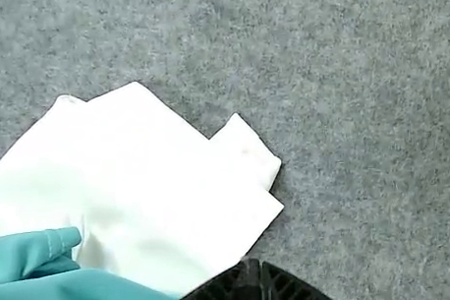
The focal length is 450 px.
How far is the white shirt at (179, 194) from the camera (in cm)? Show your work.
Physical span: about 14.1 cm
Opposite edges: (10, 149), (273, 220)
Span in pixels = sqrt((273 - 10)^2 + (220 - 149)^2) = 272 px
Depth = focal length * physical span / span in pixels = 450 * 14.1 / 272 = 23.3 cm
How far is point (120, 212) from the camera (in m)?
0.232
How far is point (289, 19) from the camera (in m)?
0.246
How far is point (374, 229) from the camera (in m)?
0.247
